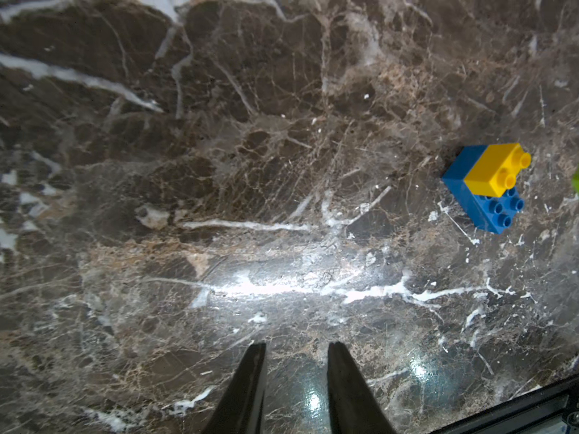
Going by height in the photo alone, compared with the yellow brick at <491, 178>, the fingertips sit lower.
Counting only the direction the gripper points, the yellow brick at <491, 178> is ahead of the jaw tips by 3.5 inches.
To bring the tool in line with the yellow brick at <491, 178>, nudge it right.
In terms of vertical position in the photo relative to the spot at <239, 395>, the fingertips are further up.
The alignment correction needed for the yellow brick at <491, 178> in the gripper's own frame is 5.0 inches right and 1.5 inches up.
